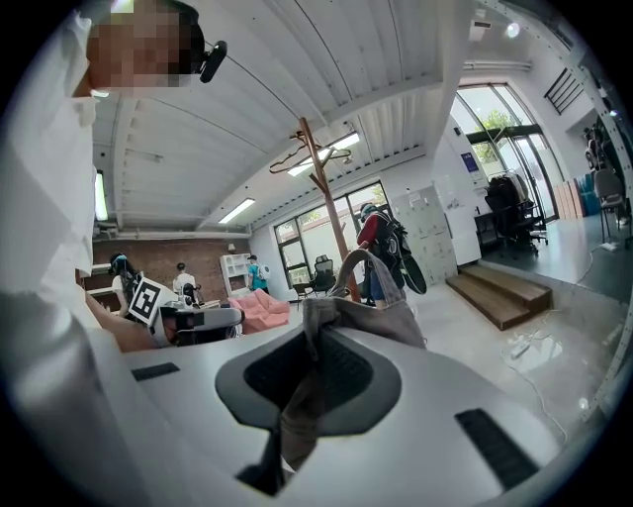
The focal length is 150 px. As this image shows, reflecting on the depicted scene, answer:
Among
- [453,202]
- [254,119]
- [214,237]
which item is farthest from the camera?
[214,237]

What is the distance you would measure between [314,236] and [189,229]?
354.8 centimetres

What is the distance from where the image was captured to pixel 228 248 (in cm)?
426.4

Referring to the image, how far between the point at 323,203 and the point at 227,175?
249.0 cm

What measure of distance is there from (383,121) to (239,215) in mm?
4037

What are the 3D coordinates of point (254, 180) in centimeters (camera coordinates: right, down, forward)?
(-112.6, -122.6, 241.5)

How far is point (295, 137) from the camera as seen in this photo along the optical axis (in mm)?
611

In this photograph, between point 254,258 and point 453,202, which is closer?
point 453,202

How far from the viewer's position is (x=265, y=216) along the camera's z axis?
455.5 centimetres

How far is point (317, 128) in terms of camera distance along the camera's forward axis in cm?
166.7

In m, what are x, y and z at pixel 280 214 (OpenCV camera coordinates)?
(-1.110, -1.039, 4.302)

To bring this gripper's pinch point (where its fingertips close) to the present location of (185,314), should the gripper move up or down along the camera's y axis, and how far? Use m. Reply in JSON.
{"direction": "down", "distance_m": 0.048}

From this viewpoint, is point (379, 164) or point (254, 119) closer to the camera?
point (254, 119)

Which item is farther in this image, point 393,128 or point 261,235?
point 261,235

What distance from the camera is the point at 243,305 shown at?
203.1 cm

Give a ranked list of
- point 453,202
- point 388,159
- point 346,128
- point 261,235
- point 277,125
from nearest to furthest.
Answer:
point 277,125 < point 346,128 < point 453,202 < point 388,159 < point 261,235

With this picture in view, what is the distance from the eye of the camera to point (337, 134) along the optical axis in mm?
2034

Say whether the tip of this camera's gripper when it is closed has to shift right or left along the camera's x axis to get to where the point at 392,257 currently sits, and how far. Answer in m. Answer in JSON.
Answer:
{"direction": "right", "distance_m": 0.802}

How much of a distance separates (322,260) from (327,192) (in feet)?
10.745

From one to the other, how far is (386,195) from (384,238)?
220.0 centimetres

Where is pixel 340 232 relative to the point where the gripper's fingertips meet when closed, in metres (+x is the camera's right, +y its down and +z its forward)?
(0.093, -0.117, 0.446)

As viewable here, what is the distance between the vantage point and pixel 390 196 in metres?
3.137

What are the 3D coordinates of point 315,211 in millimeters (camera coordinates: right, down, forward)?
(-77, -1080, 4169)

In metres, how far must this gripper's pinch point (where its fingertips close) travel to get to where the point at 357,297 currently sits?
0.469

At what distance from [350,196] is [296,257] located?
2375 millimetres

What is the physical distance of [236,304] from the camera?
192.5 cm

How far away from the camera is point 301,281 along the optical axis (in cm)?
451.8
